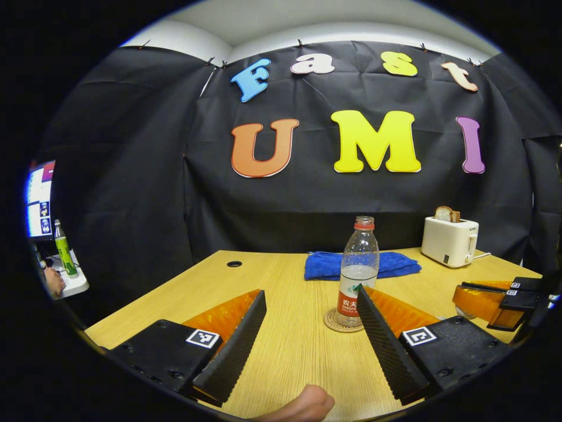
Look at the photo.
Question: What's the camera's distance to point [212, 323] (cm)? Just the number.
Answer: 8.9

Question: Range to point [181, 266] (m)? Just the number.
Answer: 0.749

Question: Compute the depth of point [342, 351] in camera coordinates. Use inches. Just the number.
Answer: 7.3

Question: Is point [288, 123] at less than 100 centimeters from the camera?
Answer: yep

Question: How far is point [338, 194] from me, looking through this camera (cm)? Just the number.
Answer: 63.2

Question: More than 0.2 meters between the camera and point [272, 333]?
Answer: yep

